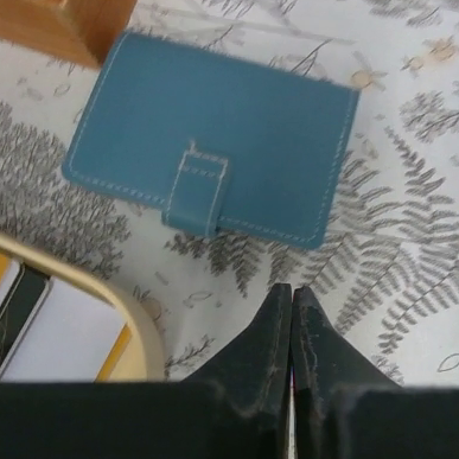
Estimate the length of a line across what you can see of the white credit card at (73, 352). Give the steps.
Physical span ≈ 3.2 cm
Edge pixels: (28, 328), (101, 367)
Span in pixels = √((101 - 28)² + (367 - 328)²) = 83 px
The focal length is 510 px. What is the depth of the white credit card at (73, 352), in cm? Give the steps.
Distance from the camera = focal length · physical span / span in pixels = 510 · 3.2 / 83 = 19.7 cm
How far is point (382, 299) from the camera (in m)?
0.219
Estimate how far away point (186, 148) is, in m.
0.199
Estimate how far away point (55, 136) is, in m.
0.224
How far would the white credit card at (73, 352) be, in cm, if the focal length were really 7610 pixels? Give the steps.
Distance from the camera = focal length · physical span / span in pixels = 7610 · 3.2 / 83 = 293.4 cm
